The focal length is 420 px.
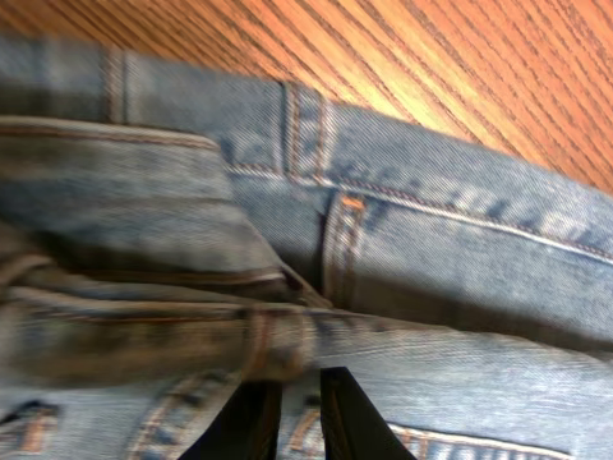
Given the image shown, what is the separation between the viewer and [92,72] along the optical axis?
102mm

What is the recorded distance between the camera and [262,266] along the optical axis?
0.388 ft

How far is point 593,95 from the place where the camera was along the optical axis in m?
0.14

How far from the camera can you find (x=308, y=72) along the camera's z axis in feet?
0.41

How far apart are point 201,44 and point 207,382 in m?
0.09

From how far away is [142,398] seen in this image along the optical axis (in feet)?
0.33

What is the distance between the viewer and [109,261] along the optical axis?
10.7 centimetres

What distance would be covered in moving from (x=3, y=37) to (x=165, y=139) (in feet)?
0.15

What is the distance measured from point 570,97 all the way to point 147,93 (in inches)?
5.47

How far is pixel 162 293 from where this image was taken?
4.05 inches

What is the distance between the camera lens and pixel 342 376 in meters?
0.08

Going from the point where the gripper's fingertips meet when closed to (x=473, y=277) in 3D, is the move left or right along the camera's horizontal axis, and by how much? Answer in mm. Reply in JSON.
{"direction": "right", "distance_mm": 60}

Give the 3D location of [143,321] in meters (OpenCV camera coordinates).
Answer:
(-0.039, 0.022, 0.099)

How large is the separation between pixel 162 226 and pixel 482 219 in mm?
102

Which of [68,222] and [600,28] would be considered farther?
[600,28]

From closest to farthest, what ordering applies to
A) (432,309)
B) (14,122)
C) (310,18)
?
1. (14,122)
2. (310,18)
3. (432,309)

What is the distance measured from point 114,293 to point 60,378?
22 millimetres

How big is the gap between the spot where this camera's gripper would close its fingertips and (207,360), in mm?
24

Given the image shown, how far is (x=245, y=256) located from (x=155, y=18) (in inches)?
2.79

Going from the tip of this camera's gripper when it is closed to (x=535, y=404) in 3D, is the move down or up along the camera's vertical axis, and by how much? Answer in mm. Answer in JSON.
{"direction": "down", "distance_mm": 28}

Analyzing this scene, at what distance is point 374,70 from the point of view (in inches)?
5.09

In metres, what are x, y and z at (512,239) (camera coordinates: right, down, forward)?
(0.072, 0.003, 0.145)

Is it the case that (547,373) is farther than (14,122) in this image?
Yes

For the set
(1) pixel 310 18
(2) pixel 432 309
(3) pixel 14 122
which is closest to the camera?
(3) pixel 14 122

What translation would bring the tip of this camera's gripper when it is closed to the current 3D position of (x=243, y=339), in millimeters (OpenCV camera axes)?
(-14, -6, 9)

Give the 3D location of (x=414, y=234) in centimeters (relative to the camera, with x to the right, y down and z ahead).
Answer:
(3.5, 0.2, 13.5)

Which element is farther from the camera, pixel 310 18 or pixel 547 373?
pixel 547 373
